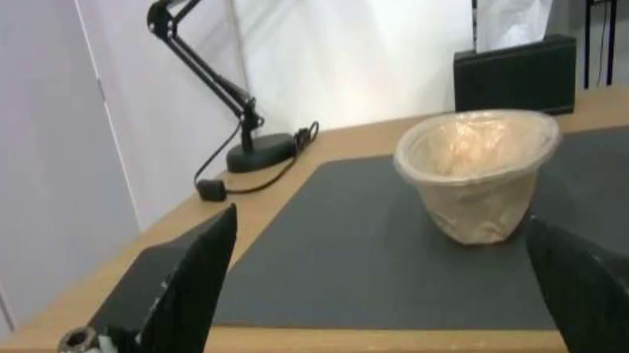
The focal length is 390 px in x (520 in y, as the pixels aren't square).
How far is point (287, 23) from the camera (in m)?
0.879
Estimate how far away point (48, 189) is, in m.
0.848
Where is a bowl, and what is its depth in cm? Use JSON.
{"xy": [473, 181], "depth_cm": 29.1}
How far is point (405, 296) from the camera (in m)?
0.330
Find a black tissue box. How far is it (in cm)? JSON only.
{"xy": [531, 76], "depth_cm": 65.3}
